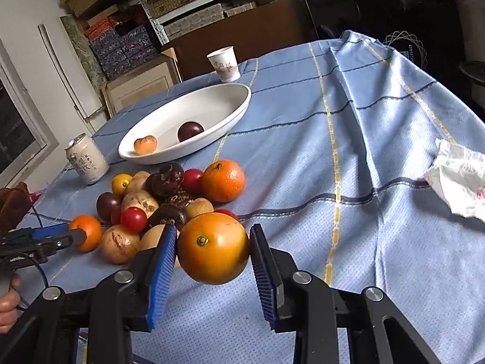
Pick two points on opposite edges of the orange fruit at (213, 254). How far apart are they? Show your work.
Real span ≈ 3.5 cm
Endpoints: (213, 211), (213, 285)
Apparent span = 285 − 211 = 74 px
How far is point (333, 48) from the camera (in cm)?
53.6
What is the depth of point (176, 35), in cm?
142.5
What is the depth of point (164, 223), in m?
0.225
